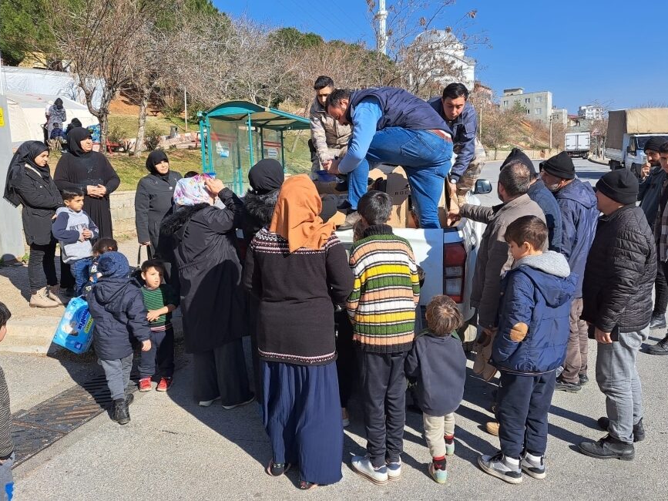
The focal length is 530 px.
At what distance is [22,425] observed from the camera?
3723 millimetres

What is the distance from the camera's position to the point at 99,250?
426 centimetres

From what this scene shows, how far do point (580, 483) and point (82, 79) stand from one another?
15.1m

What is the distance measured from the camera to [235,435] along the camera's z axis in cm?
365

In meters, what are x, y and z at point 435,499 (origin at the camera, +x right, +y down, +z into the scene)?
(0.56, 1.38, 2.92)

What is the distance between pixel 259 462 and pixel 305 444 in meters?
0.49

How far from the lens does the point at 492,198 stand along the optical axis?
55.8 feet

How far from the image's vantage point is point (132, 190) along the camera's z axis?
40.5ft

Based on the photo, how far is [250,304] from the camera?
3929mm

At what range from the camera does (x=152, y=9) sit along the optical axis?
14.9m

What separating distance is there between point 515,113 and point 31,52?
2654 inches

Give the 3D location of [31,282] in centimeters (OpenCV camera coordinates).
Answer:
(-349, 37, 598)

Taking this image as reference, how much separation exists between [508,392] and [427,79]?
56.8ft

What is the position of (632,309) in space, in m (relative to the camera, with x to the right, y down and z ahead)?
(1.83, 0.36, 3.27)

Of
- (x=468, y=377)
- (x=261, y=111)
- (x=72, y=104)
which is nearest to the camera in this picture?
(x=468, y=377)

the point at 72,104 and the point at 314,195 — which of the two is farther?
the point at 72,104

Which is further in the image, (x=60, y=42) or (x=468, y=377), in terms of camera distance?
(x=60, y=42)

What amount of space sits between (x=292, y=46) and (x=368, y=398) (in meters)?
33.8

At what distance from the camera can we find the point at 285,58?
29672mm

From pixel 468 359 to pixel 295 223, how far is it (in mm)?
2975

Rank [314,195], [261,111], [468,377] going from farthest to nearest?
[261,111]
[468,377]
[314,195]

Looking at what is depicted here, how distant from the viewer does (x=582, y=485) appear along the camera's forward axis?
3052mm

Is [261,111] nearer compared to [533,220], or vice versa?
[533,220]
